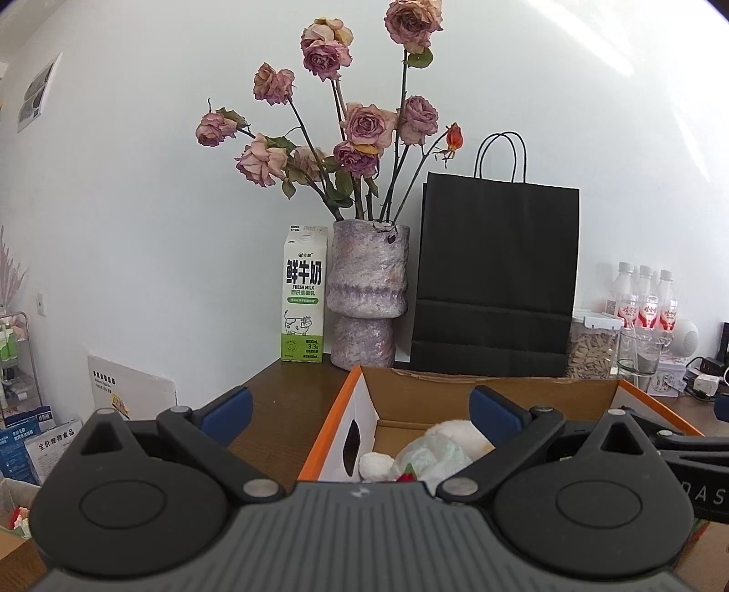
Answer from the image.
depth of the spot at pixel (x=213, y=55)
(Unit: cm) Approx. 64.2 cm
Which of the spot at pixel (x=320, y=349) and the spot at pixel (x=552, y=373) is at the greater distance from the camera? The spot at pixel (x=320, y=349)
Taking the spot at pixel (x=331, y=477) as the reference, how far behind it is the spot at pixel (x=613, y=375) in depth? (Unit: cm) Approx. 27.4 cm
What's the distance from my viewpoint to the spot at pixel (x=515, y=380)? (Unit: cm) Approx. 34.5 cm
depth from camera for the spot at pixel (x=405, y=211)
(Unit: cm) Approx. 60.0 cm
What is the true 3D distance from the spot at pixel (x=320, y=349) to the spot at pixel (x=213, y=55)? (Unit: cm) Approx. 78.8 cm
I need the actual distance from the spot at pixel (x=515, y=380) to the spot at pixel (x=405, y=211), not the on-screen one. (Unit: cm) Approx. 37.0 cm
